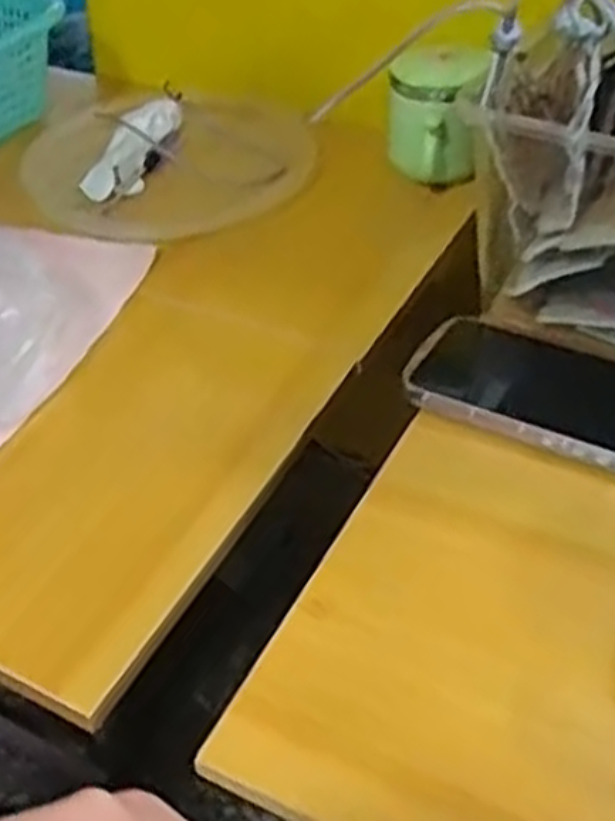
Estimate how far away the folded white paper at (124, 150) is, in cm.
87.4
